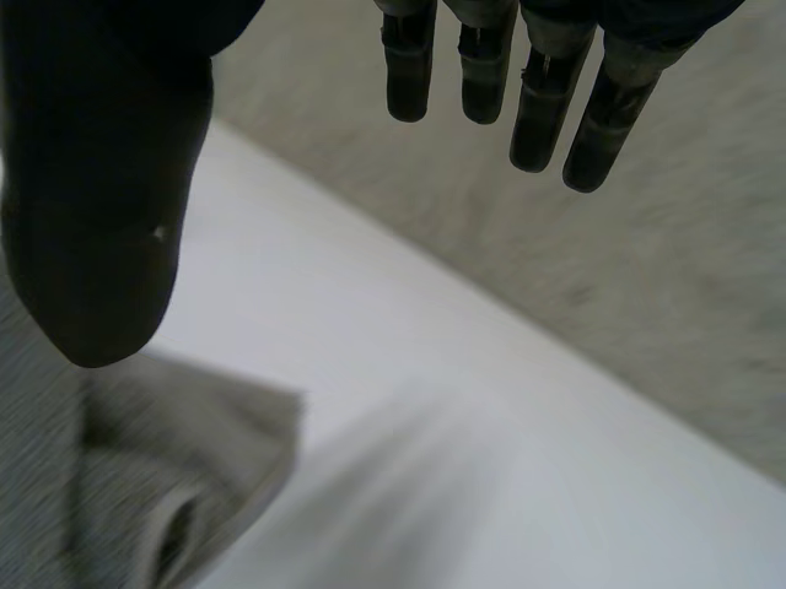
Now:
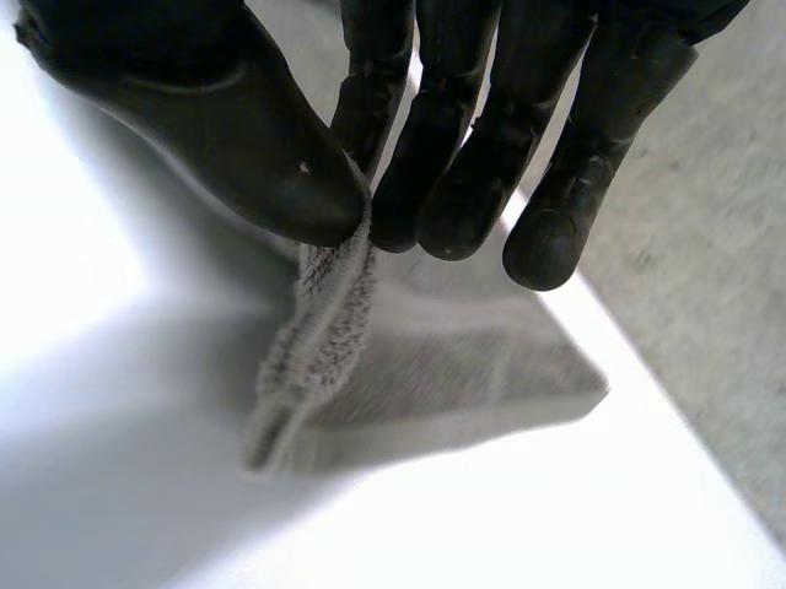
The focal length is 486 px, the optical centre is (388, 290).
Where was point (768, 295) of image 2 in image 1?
[701, 285]
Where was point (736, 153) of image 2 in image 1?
[616, 173]
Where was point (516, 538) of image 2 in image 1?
out of view
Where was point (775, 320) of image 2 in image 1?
[718, 306]
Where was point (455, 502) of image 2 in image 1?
out of view
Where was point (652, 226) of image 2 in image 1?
[575, 259]
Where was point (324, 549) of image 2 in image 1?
out of view
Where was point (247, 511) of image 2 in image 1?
out of view
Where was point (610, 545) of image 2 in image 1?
out of view
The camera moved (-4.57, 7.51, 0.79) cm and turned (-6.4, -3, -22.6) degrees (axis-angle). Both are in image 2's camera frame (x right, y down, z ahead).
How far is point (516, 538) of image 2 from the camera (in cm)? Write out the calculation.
Same point in image 1: out of view, so can't triangulate
Depth by eye ≈ 24.1 cm
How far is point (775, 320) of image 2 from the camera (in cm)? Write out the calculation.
Same point in image 1: (718, 306)
Lens distortion: small
Corrected for the turn = (718, 306) rotated by (6.4, 3, 22.6) degrees = (729, 387)
Shift in y = 387 - 320 = 67 px
Pixels from centre = 387 - 290 = 97 px
Depth = (focal length × move down - pixels from centre × move ahead) / shift = (486 × 7.51 - 97 × 0.79) / 67 = (3649.86 - 76.63) / 67 = 3573.23 / 67 = 53.3 cm
